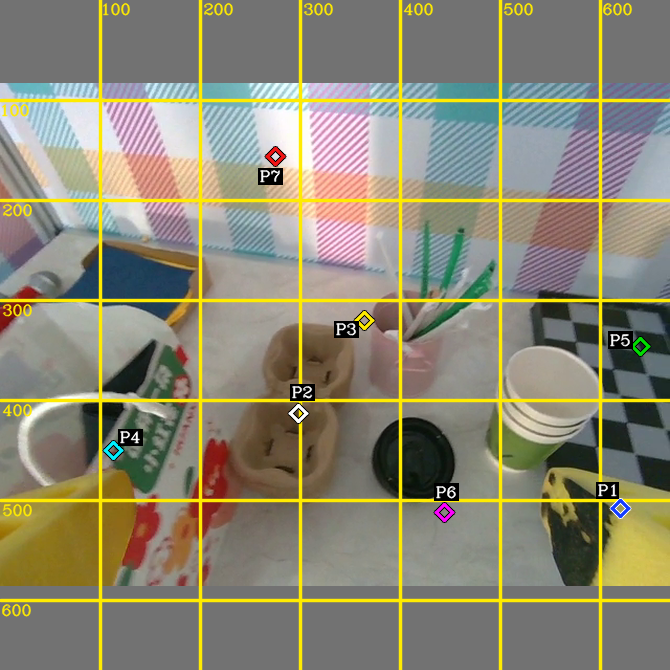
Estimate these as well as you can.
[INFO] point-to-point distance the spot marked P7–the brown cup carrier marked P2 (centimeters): 42.1
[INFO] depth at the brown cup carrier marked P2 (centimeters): 46.4
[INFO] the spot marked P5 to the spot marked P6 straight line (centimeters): 35.7
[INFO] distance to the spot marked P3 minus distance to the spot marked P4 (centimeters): 41.8
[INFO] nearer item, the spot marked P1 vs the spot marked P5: spot marked P1
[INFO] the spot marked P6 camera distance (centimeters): 45.9
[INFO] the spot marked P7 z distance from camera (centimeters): 65.4
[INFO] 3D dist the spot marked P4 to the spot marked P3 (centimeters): 46.6
